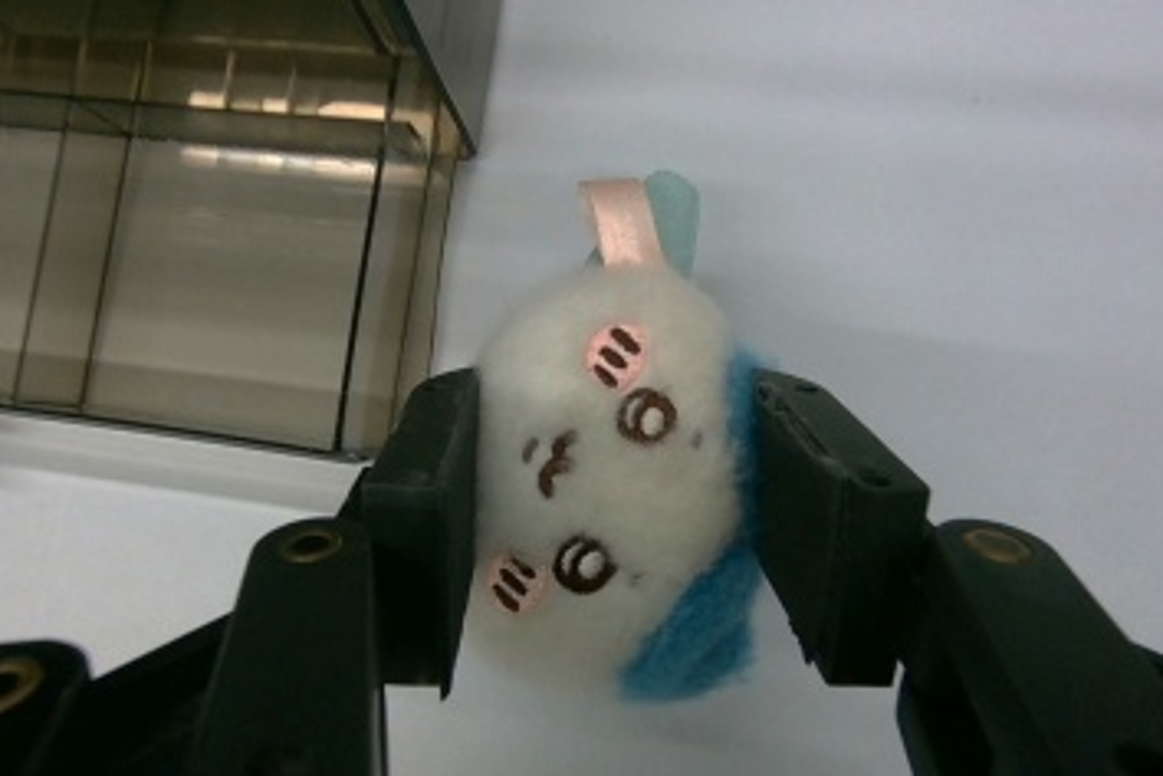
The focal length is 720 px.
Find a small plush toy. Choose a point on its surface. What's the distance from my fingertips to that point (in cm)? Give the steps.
Where the fingertips would meet: pixel (610, 422), depth ≈ 11.2 cm
Small plush toy: pixel (615, 583), depth ≈ 8.4 cm
Forward = object depth − fingertip depth = 8.4 − 11.2 = -2.8 cm
Right of the fingertips ≈ -0.1 cm
Down from the fingertips ≈ 1.7 cm
Distance = √(forward² + right² + down²) = √((-2.8)² + (-0.1)² + 1.7²) = 3.3 cm
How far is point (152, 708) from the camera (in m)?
0.058
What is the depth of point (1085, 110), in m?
0.141
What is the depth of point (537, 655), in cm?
8.8
